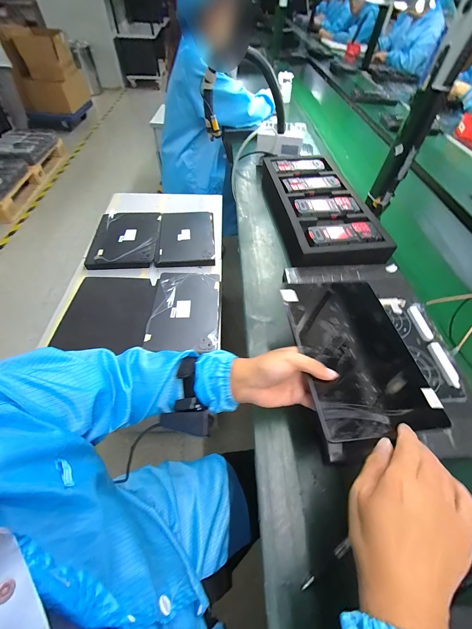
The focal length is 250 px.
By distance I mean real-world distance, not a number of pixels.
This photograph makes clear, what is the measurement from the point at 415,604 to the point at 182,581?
0.980 ft

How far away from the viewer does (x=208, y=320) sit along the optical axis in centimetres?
61.3

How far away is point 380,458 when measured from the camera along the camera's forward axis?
268 mm

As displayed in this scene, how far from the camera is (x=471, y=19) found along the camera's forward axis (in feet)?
1.319

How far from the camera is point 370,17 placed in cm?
176.4

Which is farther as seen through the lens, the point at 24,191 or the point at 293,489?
the point at 24,191

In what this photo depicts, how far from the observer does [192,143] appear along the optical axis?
1088mm

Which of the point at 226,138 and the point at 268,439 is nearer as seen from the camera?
the point at 268,439

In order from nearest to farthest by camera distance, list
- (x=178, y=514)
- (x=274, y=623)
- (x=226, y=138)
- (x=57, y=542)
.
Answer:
(x=57, y=542) < (x=274, y=623) < (x=178, y=514) < (x=226, y=138)

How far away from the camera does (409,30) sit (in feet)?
5.779

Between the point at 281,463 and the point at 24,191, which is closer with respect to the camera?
the point at 281,463

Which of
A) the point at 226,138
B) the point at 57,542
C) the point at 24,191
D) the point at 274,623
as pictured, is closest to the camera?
the point at 57,542

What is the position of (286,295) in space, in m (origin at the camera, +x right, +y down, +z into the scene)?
(0.084, -0.032, 0.422)

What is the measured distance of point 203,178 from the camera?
115.9 cm

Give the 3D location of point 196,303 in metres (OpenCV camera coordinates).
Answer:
(-0.100, -0.028, 0.647)

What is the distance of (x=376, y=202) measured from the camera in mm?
639

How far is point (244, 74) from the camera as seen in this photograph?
1.505 m

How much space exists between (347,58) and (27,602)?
3.069 metres

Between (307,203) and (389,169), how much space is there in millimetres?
190

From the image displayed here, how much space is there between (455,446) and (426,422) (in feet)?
0.375

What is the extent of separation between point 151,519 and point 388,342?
46.3 cm

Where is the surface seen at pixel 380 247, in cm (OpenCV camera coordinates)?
(32.1, -14.8, 56.1)

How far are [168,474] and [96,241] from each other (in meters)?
0.678
